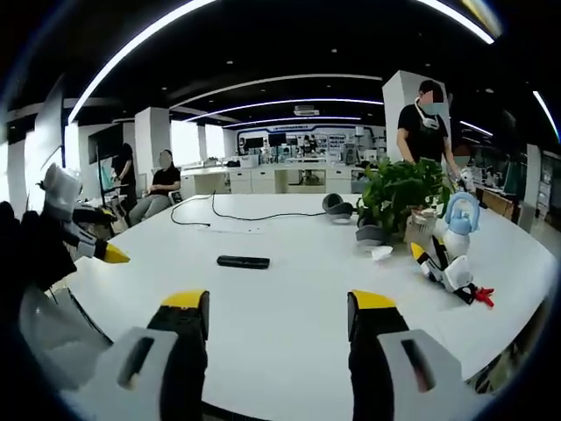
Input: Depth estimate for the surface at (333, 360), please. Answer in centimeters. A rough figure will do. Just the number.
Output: 21
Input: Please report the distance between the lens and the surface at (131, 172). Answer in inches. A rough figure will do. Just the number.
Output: 72
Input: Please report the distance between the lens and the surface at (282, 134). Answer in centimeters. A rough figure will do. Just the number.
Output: 439
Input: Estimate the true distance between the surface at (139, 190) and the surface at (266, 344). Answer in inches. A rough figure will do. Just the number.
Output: 119
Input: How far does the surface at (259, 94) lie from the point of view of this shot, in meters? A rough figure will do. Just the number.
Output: 3.10
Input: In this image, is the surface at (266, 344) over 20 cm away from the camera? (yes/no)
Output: Yes.
